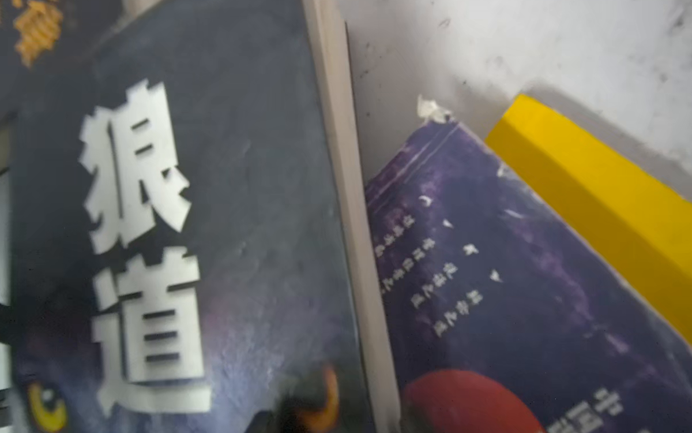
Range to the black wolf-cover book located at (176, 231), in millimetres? Somewhere near 114mm.
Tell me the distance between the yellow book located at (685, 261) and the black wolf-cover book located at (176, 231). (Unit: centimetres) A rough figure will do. My estimate is 13cm.
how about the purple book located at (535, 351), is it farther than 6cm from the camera yes
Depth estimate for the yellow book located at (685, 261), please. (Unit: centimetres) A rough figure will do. Estimated at 10cm.
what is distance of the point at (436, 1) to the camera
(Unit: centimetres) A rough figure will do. Estimated at 13cm.
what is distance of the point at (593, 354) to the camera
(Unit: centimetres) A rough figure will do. It's 9cm away.
